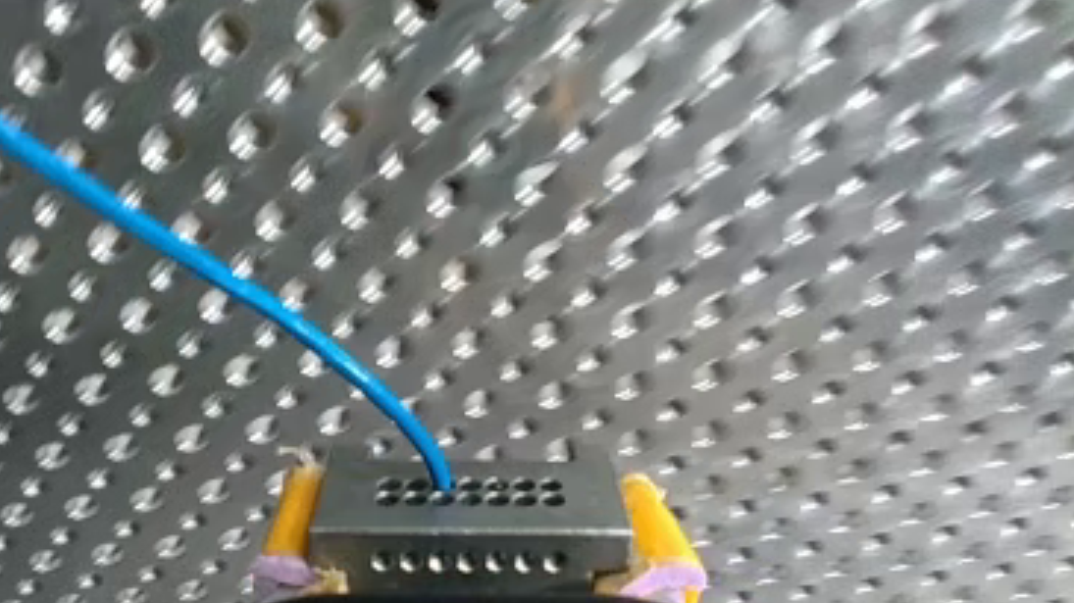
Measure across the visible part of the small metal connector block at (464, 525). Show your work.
Physical span ≈ 4.1 cm
Edge pixels: (313, 520), (631, 531)
Span in the image = √((631 - 313)² + (531 - 520)²) = 318 px
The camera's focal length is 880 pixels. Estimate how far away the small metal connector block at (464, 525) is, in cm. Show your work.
Distance = focal length · physical span / span in the image = 880 · 4.1 / 318 = 11.3 cm
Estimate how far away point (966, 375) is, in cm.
23.0
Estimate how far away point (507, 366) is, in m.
0.230
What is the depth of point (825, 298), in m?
0.217
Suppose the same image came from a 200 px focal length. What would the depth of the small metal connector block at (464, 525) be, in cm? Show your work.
Distance = focal length · physical span / span in the image = 200 · 4.1 / 318 = 2.6 cm
